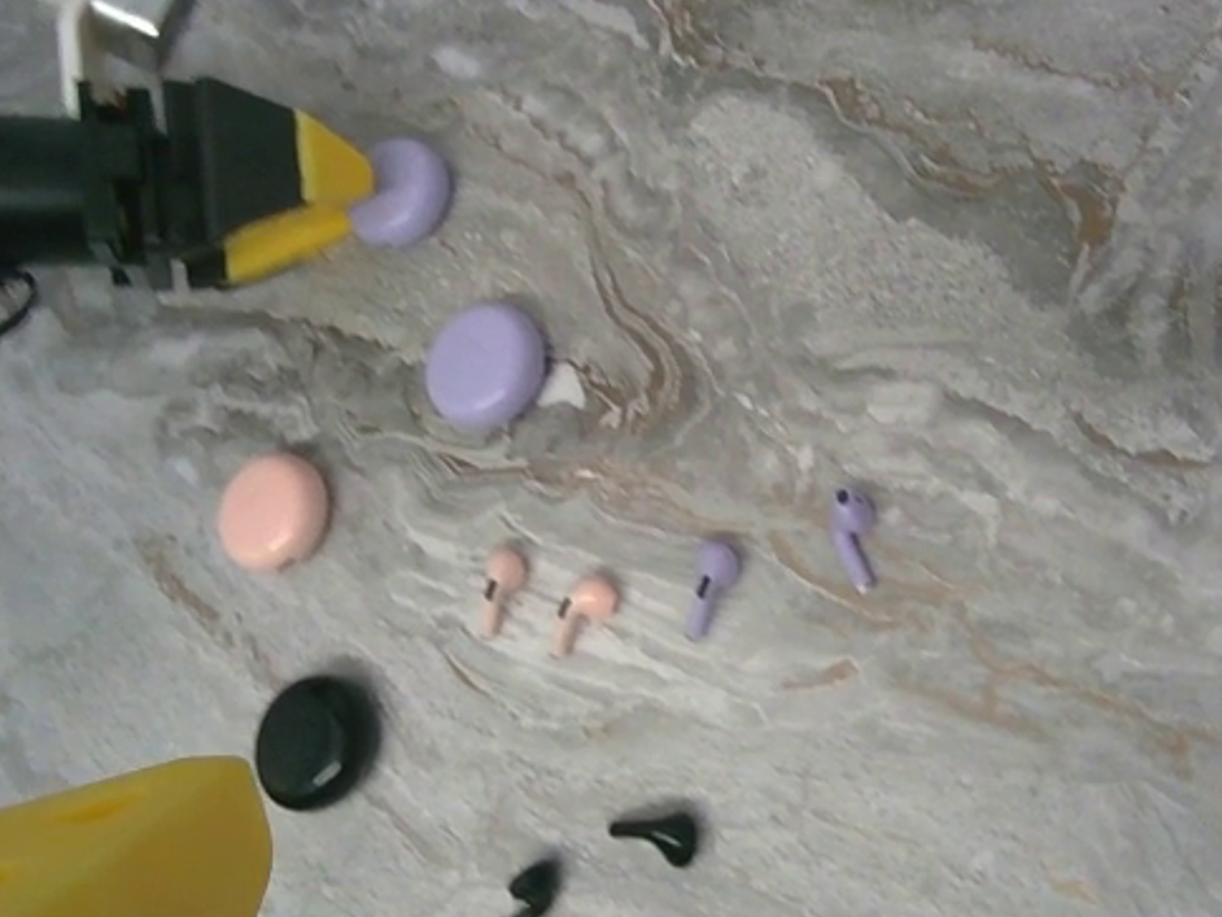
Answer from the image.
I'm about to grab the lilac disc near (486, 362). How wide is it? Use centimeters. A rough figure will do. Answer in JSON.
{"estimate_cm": 5}
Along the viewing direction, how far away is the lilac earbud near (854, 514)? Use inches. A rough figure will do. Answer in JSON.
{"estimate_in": 12}
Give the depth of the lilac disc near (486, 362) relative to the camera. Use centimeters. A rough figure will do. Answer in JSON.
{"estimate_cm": 37}
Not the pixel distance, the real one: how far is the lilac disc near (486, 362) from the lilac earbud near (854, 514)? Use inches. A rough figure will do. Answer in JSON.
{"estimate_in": 6}
